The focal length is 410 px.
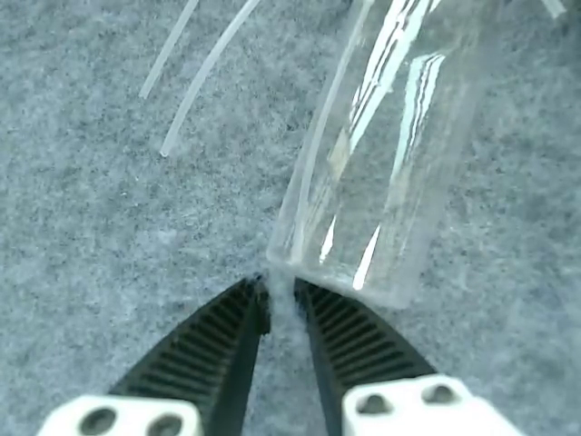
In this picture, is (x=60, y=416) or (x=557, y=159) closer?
(x=60, y=416)

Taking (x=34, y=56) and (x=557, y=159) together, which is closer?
(x=557, y=159)

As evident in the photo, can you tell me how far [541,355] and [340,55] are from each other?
11.3 cm

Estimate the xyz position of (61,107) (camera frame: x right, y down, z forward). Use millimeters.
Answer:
(-92, -45, 167)

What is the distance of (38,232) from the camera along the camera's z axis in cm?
16.5

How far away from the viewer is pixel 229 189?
14.7 cm

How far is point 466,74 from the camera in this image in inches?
5.16

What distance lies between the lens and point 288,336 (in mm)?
138

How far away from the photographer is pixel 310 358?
0.136m

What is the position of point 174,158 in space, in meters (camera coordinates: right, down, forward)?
(-0.043, -0.022, 0.153)

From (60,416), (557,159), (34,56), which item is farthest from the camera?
(34,56)

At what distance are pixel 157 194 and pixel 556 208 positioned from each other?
13.2 centimetres

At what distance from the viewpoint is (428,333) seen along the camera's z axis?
0.419ft

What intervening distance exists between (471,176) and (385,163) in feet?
0.087

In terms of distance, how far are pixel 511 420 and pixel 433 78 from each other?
0.351ft

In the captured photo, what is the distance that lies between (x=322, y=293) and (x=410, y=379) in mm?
39

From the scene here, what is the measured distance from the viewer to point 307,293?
121 millimetres

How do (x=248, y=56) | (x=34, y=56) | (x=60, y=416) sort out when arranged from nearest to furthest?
(x=60, y=416) → (x=248, y=56) → (x=34, y=56)

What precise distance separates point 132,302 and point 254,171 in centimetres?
6.7

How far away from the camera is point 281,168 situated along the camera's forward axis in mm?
143

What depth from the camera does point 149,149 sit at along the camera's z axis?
0.156 m

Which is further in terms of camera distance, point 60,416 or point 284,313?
point 284,313

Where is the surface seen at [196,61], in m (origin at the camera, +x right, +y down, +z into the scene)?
(-0.035, -0.058, 0.154)
